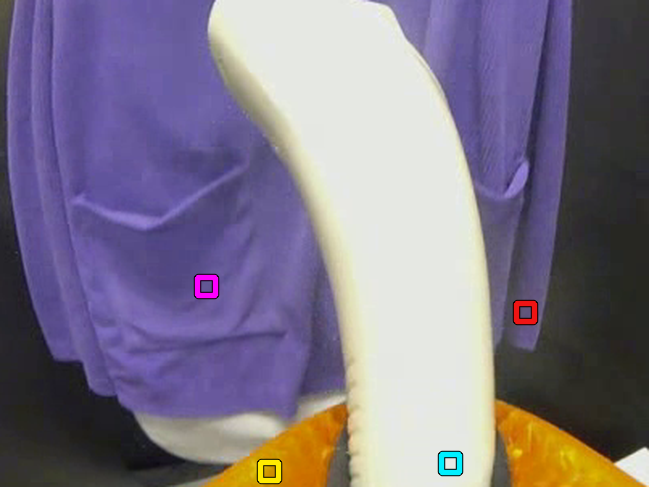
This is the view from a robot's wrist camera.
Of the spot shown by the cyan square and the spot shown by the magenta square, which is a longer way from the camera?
the spot shown by the magenta square
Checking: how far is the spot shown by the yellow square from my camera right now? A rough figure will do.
11 cm
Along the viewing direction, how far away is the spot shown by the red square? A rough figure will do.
46 cm
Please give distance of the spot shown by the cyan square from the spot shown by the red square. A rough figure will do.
40 cm
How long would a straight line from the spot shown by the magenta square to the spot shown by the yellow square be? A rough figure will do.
28 cm
